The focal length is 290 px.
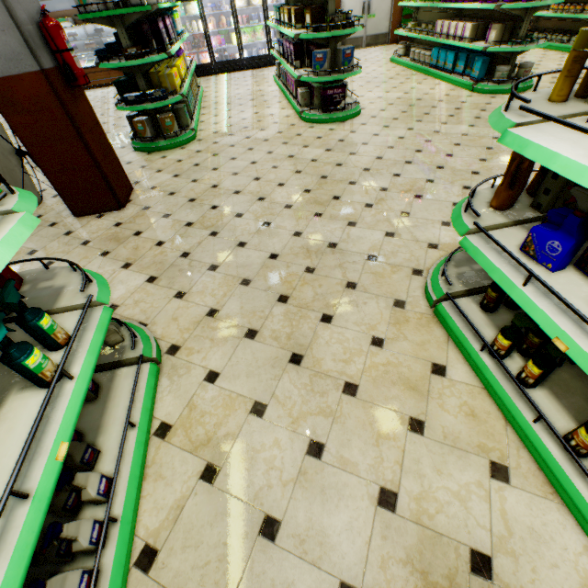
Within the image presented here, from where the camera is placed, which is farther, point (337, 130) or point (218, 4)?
point (218, 4)

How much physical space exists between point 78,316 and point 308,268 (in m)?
1.85

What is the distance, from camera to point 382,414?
1841 mm

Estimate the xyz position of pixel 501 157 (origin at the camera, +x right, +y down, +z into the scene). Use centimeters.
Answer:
(289, -190, 410)

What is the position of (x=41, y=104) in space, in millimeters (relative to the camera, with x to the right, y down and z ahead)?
(-2687, -2022, 3133)

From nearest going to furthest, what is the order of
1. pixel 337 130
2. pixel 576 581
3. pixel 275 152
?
1. pixel 576 581
2. pixel 275 152
3. pixel 337 130

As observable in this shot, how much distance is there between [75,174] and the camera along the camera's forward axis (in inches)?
144

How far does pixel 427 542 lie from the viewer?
1.41m

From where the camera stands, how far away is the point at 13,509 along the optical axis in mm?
1012

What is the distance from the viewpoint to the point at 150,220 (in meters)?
3.79

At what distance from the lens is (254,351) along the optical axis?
2.26 m

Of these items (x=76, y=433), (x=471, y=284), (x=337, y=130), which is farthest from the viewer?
(x=337, y=130)

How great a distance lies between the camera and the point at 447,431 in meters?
1.74

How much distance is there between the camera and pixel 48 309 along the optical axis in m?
1.71

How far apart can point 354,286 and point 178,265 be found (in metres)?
1.82

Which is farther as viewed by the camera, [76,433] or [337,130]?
[337,130]

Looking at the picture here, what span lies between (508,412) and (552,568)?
678mm

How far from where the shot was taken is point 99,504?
1515 millimetres

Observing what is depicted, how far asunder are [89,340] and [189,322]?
3.35 ft

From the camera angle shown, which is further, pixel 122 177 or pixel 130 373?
pixel 122 177

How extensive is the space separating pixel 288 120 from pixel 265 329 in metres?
5.41

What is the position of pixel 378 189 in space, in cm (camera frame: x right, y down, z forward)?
(110, -135, 379)

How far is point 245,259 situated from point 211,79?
1023 centimetres
